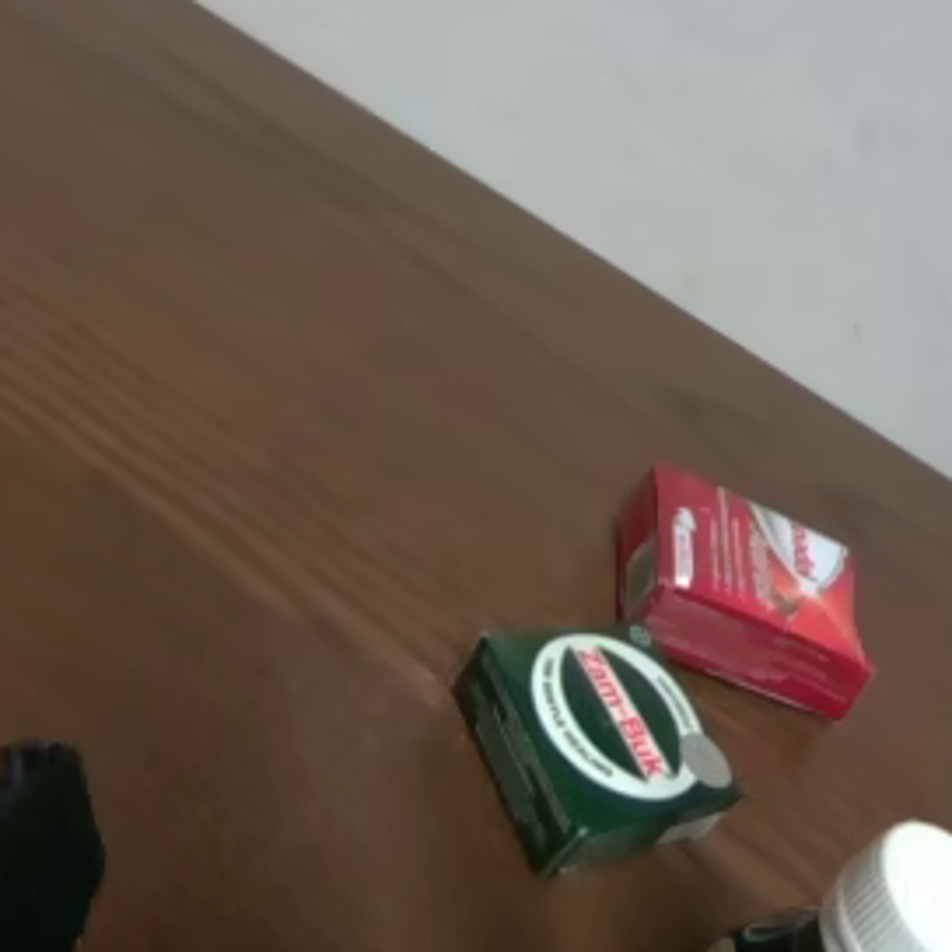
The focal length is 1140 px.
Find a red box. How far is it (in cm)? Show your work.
Position in the image: (747, 593)
Opposite edges: (617, 537), (865, 651)
Apparent span = sqrt((865 - 617)^2 + (651 - 537)^2) = 273 px
Physical span: about 9.5 cm
Distance from the camera = focal length * physical span / apparent span = 1140 * 9.5 / 273 = 39.7 cm
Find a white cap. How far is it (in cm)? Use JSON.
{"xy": [915, 925], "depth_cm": 19.1}
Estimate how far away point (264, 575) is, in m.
0.335
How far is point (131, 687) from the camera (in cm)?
28.3
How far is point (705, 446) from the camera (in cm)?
52.7
